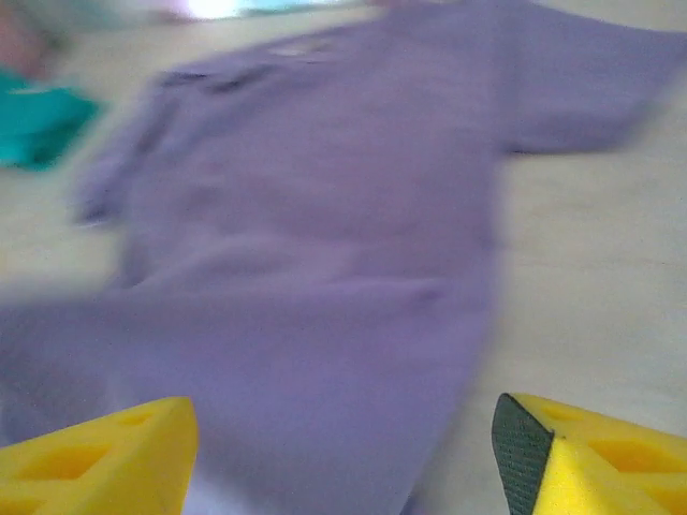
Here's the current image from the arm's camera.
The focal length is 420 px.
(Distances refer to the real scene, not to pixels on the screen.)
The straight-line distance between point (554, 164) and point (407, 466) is 25.6 centimeters.
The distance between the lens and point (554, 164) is 33.8 centimeters.
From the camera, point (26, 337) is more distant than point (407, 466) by 14.4 centimeters.
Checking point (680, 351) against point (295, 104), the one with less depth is point (680, 351).
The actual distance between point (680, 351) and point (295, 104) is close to 40.6 centimeters.
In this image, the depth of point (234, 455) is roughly 29.8 centimeters.
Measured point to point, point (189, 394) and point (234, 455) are 6.7 centimeters apart.
